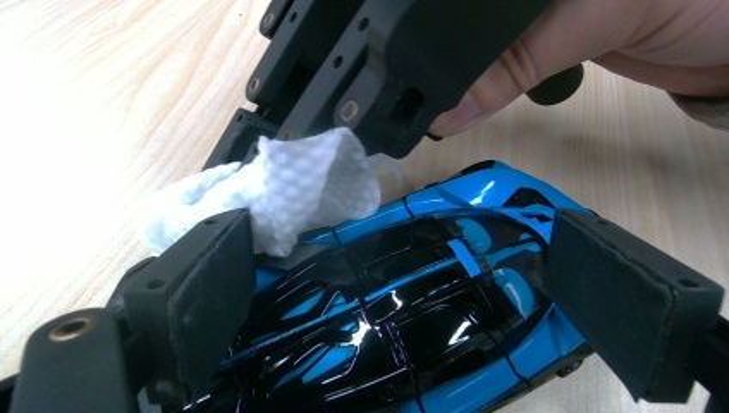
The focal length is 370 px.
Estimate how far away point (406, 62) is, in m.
0.077
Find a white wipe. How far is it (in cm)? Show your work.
Location: (306, 184)
Edges: (243, 165), (286, 254)
Span in pixels = sqrt((286 - 243)^2 + (254 - 165)^2) = 99 px
Actual span: about 2.5 cm
Distance = focal length * actual span / span in pixels = 370 * 2.5 / 99 = 9.3 cm
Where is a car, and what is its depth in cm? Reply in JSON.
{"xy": [406, 322], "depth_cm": 8.6}
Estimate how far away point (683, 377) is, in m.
0.060
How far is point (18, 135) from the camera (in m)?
0.162
